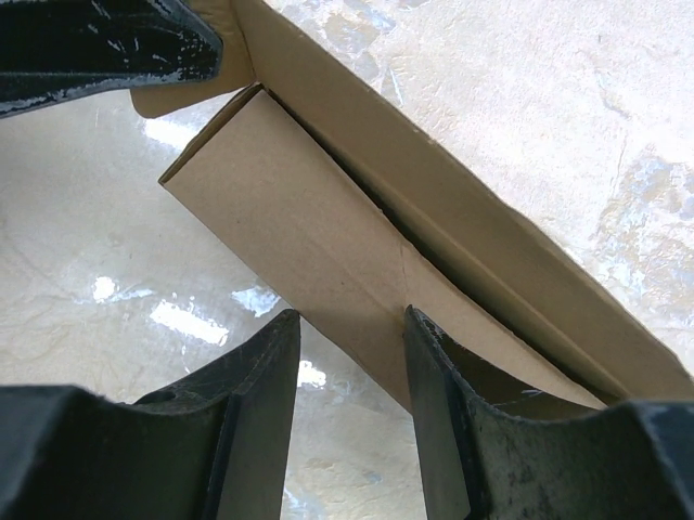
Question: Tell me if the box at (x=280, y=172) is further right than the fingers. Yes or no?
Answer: no

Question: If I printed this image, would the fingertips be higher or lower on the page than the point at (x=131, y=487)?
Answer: higher

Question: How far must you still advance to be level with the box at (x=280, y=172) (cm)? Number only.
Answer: 3.6

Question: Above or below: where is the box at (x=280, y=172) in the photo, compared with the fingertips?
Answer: above

